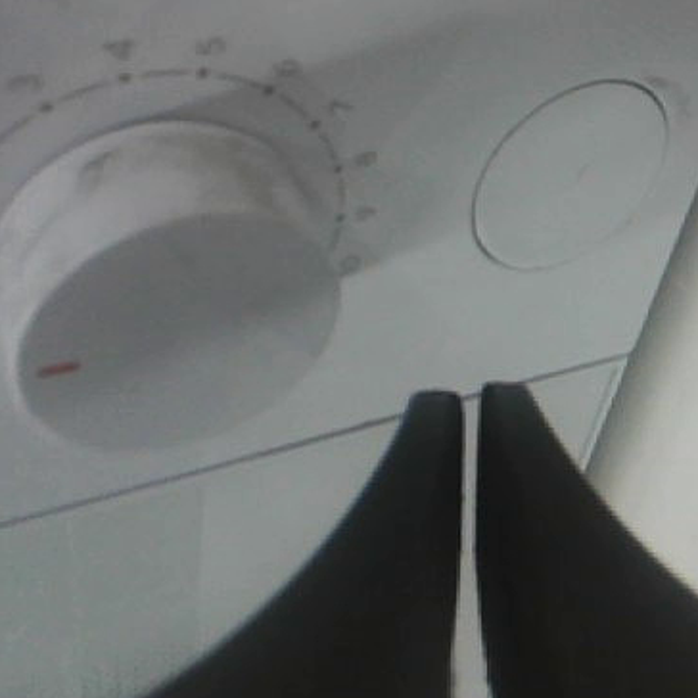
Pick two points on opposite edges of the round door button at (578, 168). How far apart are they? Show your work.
Real size ≈ 3.5 cm
Endpoints: (480, 245), (660, 105)
Size in the image = √((660 − 480)² + (245 − 105)²) = 228 px
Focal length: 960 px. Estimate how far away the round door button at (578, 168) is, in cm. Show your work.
Depth = focal length × real size / size in the image = 960 × 3.5 / 228 = 14.7 cm
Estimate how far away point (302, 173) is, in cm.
12.2
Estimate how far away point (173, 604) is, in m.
0.16
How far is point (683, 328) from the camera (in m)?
0.19
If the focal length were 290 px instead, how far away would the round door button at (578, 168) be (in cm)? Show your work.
Depth = focal length × real size / size in the image = 290 × 3.5 / 228 = 4.5 cm
